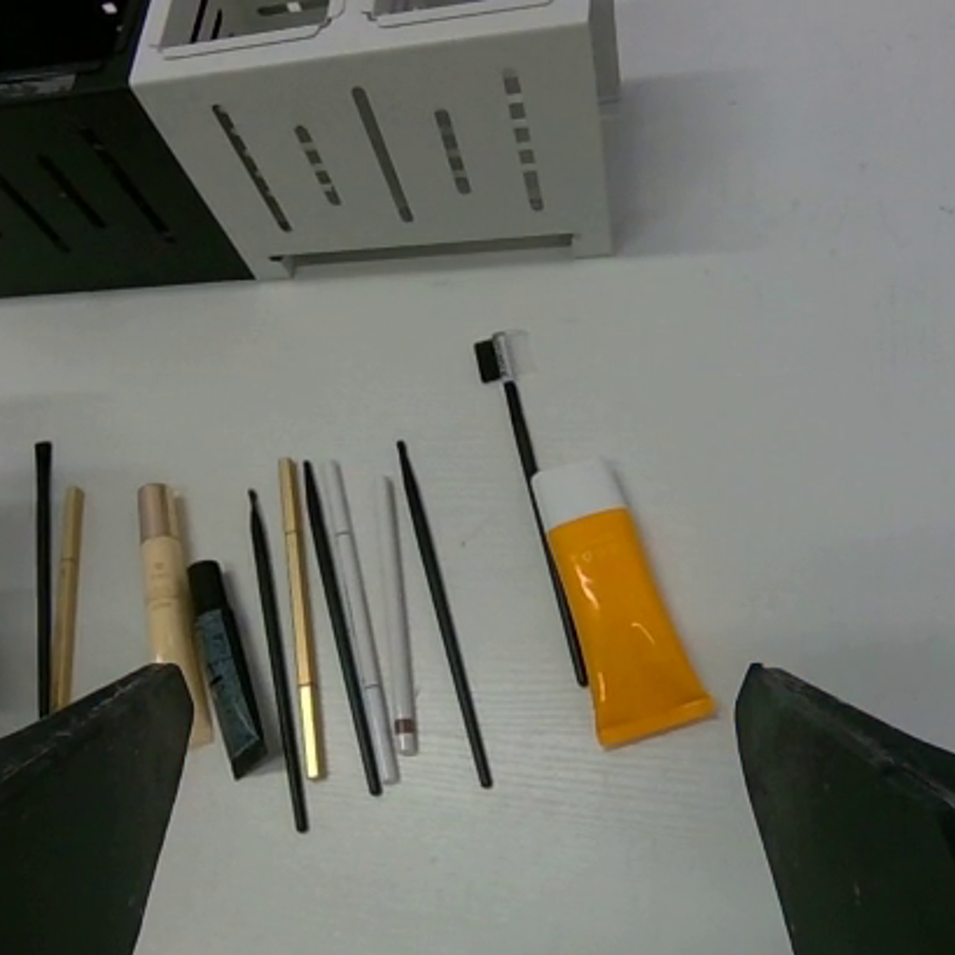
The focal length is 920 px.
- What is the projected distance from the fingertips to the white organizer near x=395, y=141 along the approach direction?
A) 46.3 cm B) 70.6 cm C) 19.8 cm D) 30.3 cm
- D)
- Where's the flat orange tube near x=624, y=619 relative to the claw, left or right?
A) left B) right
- B)
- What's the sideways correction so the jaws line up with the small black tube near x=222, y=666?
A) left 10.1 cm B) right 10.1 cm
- A)
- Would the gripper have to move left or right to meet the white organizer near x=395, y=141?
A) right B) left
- B)
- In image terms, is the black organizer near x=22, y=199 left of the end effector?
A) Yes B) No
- A)
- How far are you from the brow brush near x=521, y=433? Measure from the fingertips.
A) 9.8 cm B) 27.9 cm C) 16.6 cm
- B)
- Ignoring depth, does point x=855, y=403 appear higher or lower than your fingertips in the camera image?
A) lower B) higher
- B)
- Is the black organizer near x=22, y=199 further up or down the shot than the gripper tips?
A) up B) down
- A)
